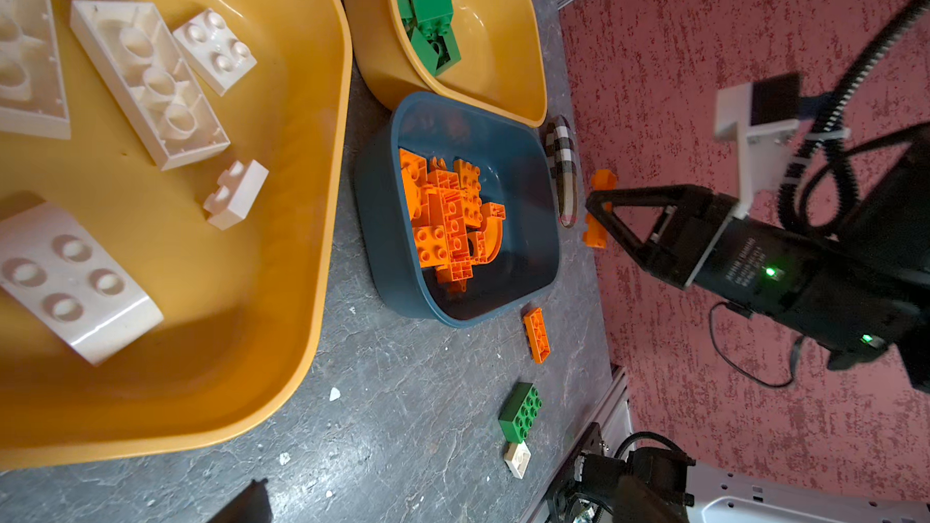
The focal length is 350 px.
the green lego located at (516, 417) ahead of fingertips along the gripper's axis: 23.7 centimetres
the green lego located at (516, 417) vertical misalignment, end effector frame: 20.5 centimetres down
